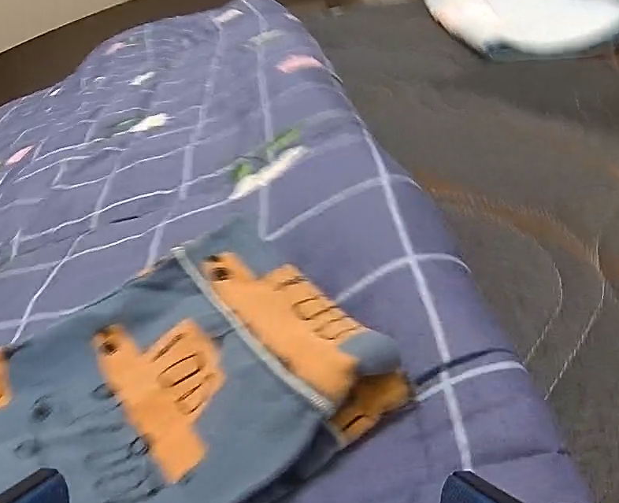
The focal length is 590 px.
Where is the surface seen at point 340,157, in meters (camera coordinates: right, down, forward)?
(0.018, -0.053, 0.326)

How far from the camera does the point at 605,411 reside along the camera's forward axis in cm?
20.0

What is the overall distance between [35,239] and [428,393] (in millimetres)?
314

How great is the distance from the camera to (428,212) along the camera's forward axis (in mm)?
260

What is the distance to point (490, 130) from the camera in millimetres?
466

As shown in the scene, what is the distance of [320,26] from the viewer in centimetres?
101.2

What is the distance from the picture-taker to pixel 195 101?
60.0cm

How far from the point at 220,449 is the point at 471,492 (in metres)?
0.088

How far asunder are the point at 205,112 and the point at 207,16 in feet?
2.078

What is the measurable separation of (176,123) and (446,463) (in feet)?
1.506

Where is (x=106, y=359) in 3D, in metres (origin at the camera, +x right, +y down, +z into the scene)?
(-0.086, 0.045, 0.234)

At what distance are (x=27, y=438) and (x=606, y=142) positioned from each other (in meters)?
0.433

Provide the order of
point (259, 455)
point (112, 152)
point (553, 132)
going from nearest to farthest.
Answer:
1. point (259, 455)
2. point (553, 132)
3. point (112, 152)

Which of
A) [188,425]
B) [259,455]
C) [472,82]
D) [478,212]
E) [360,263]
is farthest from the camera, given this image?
[472,82]

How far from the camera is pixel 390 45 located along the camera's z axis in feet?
2.603

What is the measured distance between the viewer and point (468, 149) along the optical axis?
17.38 inches

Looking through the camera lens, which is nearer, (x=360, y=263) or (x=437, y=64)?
(x=360, y=263)

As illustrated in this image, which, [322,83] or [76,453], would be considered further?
[322,83]

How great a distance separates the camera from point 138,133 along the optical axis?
55.0cm

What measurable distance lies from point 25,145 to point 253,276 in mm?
632

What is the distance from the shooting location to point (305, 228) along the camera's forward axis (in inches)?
11.10

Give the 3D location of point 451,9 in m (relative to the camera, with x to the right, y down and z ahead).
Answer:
(0.225, -0.382, 0.846)

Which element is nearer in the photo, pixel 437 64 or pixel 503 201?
pixel 503 201
